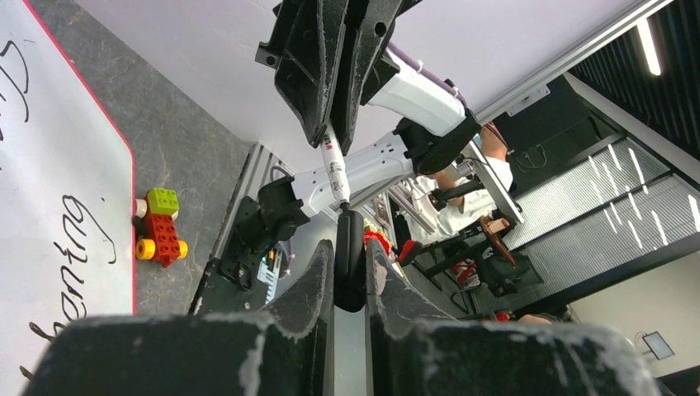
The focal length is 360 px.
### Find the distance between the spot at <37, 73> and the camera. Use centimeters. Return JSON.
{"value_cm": 32.7}

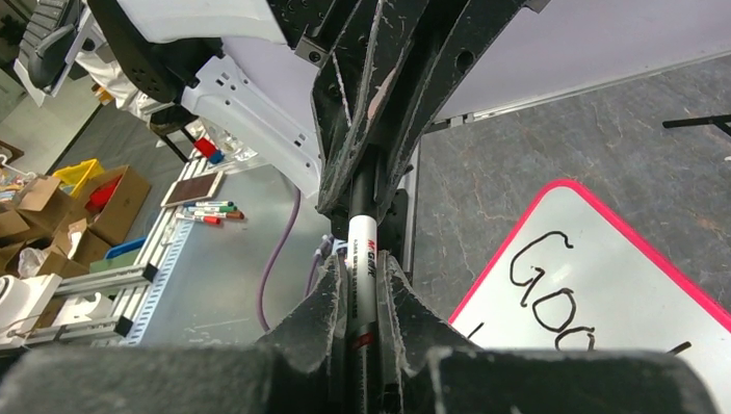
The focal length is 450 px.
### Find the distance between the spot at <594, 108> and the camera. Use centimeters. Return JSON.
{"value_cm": 64.1}

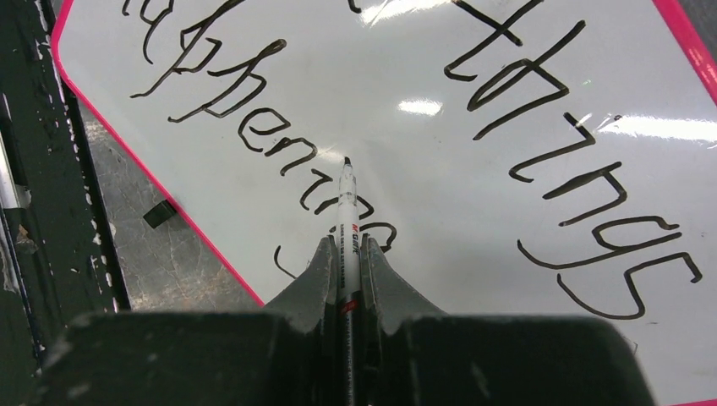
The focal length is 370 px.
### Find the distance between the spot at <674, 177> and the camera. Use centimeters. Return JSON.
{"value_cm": 16.0}

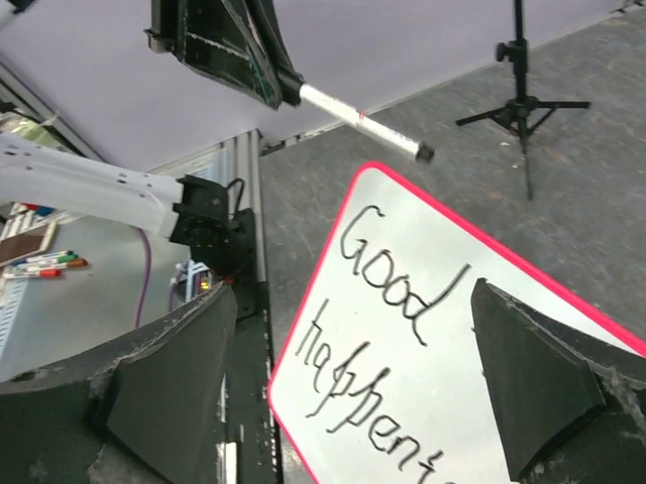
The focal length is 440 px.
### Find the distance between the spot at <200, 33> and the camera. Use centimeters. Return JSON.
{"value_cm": 30.5}

